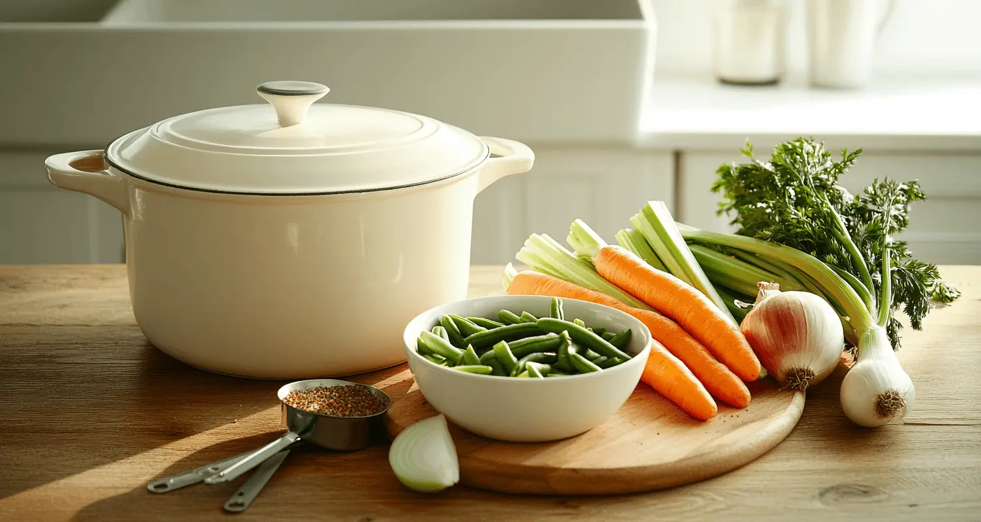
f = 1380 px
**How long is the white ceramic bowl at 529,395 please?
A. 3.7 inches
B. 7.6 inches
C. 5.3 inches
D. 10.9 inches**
C

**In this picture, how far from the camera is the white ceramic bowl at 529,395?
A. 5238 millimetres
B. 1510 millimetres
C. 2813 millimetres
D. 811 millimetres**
D

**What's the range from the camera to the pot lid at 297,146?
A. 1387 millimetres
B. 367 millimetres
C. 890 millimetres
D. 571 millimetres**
C

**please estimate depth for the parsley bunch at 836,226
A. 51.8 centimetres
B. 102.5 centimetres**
B

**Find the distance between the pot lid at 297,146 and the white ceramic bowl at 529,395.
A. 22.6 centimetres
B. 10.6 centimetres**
A

